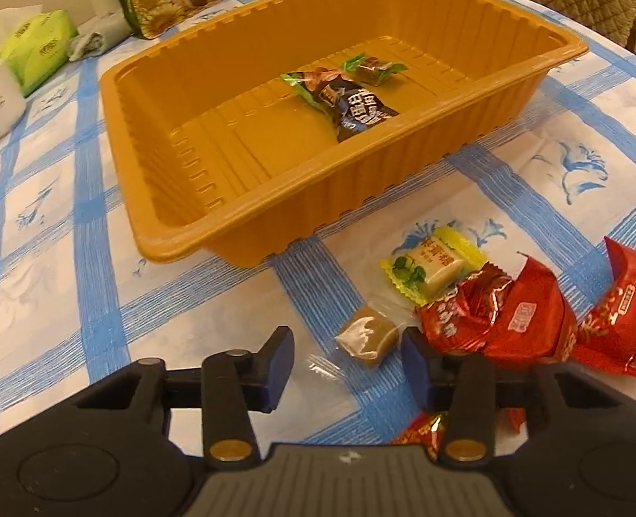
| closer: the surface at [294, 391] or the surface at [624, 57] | The surface at [294, 391] |
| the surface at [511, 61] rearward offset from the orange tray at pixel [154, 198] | 7.8 cm |
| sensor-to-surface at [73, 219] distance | 26.0 cm |
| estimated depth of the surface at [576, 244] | 18.3 cm |
